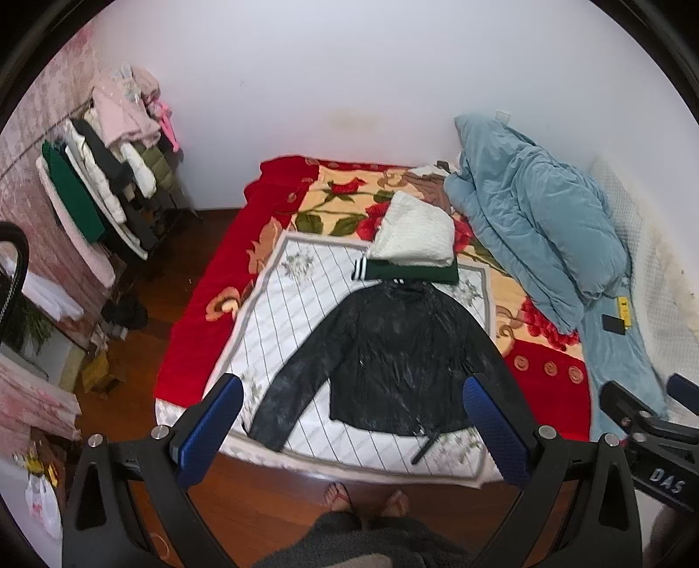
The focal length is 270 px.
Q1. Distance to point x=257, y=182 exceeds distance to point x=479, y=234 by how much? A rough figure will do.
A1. Roughly 206 mm.

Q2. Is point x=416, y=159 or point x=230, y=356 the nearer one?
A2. Point x=230, y=356, by the look of it.

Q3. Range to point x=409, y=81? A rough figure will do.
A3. Somewhere near 1024 mm.

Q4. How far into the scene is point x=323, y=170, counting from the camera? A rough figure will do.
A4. I'd estimate 1430 mm.

